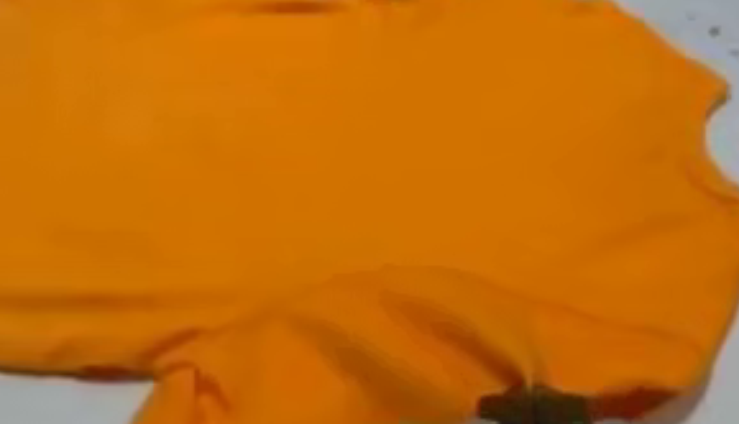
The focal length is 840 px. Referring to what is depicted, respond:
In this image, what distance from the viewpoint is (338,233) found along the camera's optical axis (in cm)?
37.3

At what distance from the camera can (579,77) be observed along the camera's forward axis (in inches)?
19.62

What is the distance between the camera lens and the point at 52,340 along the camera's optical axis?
320mm

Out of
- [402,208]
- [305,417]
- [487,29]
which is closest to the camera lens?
[305,417]

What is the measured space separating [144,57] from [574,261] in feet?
1.057

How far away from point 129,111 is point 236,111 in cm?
5.8

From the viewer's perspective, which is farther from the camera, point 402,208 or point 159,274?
point 402,208

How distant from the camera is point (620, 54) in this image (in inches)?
20.59

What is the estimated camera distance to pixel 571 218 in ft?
1.217

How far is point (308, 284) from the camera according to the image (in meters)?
0.339

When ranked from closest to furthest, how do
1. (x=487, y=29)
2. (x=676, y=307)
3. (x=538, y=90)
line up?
1. (x=676, y=307)
2. (x=538, y=90)
3. (x=487, y=29)

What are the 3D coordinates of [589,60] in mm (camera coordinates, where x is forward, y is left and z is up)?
(519, -140, 97)

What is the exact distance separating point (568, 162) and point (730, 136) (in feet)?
0.334

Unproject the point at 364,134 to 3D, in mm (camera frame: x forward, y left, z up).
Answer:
(452, 1, 42)

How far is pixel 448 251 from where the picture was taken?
0.355m

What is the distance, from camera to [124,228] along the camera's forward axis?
38.4 cm

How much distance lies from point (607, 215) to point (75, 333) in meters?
0.223

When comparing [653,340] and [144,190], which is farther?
[144,190]

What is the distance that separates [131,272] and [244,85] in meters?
0.185

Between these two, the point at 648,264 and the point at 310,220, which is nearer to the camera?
the point at 648,264

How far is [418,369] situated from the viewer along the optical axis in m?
0.275

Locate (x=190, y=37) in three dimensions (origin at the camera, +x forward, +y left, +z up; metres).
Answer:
(0.572, 0.115, 0.115)

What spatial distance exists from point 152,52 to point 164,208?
7.41 inches
